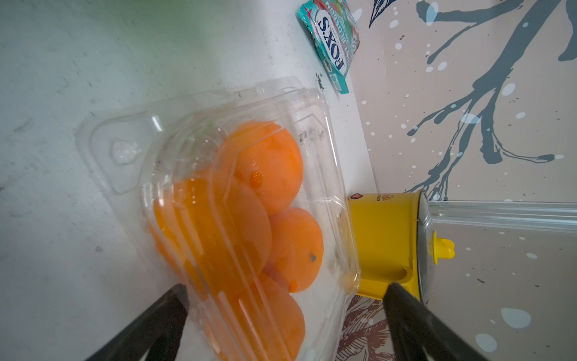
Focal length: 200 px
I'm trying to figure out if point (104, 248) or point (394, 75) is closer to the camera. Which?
Point (104, 248).
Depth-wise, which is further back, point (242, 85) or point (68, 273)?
Point (242, 85).
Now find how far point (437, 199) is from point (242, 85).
560 mm.
